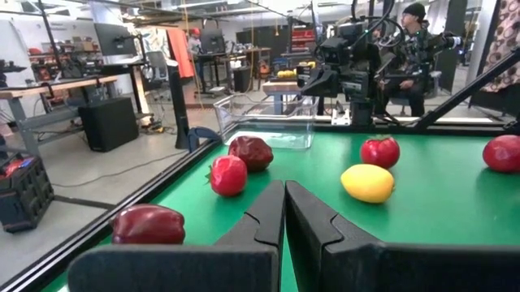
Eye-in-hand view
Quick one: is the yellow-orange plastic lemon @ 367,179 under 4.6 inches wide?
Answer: yep
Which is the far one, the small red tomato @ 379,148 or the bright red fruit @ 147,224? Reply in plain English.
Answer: The small red tomato, it's more distant.
